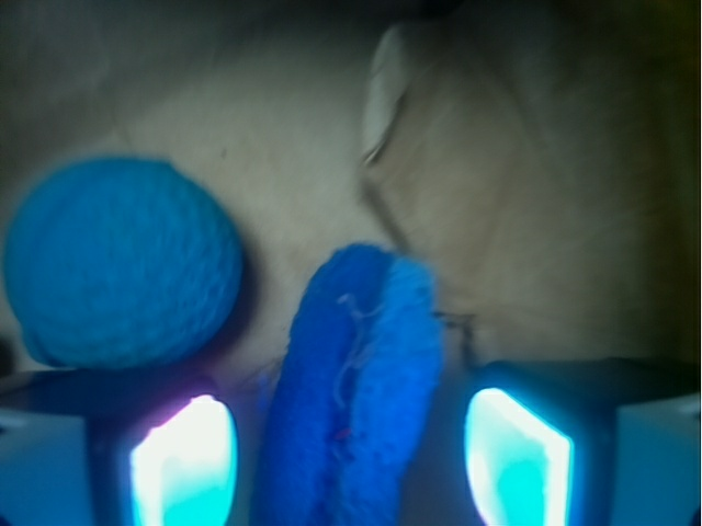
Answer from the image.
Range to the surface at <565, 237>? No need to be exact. The surface at <565, 237> sits about 4 in away.
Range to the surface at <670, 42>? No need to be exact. The surface at <670, 42> sits about 3 in away.
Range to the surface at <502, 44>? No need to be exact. The surface at <502, 44> sits about 4 in away.
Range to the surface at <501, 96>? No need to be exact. The surface at <501, 96> sits about 4 in away.
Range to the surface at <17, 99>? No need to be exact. The surface at <17, 99> sits about 3 in away.
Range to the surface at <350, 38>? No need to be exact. The surface at <350, 38> sits about 4 in away.
